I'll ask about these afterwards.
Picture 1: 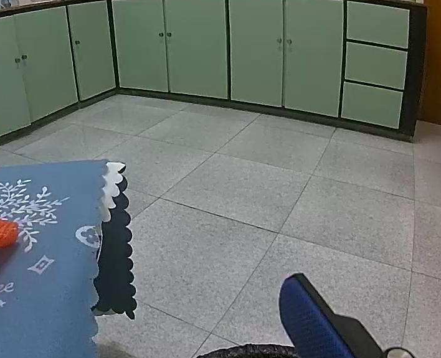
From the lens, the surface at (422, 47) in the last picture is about 1.8 metres away.
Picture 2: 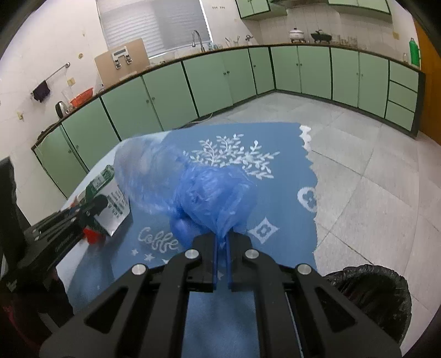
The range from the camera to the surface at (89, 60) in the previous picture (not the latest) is 2.5 metres.
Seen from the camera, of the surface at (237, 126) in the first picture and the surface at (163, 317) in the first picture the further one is the surface at (237, 126) in the first picture.
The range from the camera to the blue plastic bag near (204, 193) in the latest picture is 0.1 metres.
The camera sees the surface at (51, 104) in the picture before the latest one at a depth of 2.2 metres.
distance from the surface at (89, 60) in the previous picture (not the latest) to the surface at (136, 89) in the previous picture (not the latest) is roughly 0.4 metres
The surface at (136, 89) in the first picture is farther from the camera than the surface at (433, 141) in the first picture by 0.7 metres.
